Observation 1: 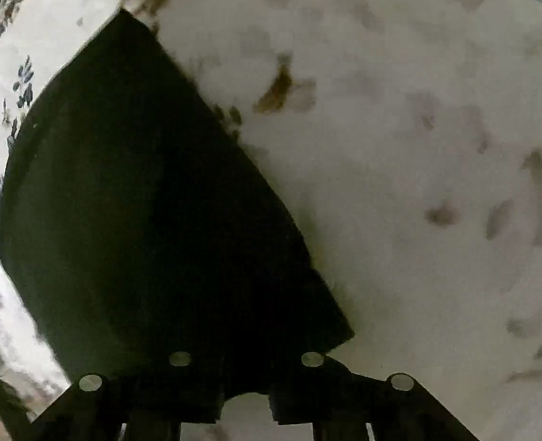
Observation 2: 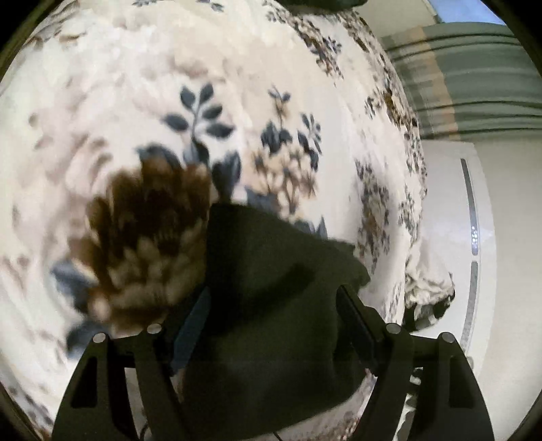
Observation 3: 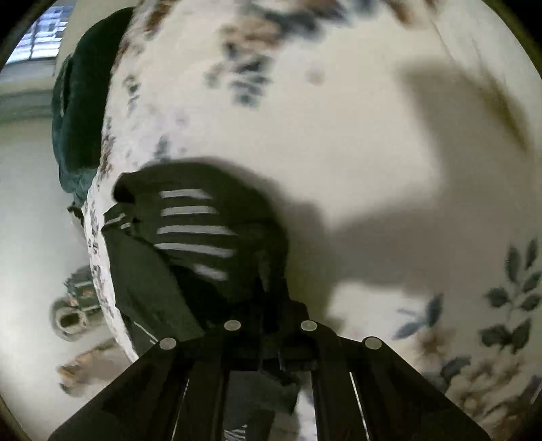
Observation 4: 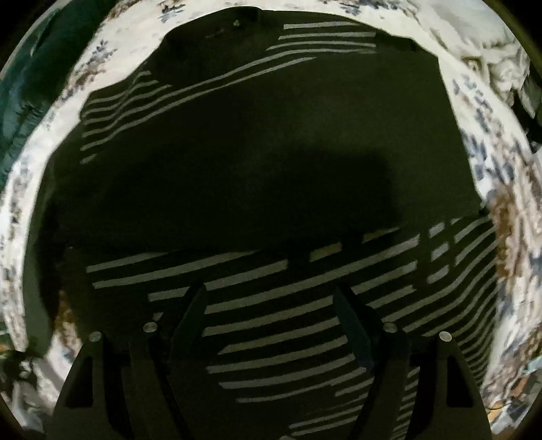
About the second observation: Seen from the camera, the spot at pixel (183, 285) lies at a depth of 138 mm.
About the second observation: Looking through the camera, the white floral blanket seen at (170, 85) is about 123 mm away.
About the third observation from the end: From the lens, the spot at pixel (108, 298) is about 99 mm away.
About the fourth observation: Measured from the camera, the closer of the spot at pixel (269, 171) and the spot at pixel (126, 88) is the spot at pixel (269, 171).
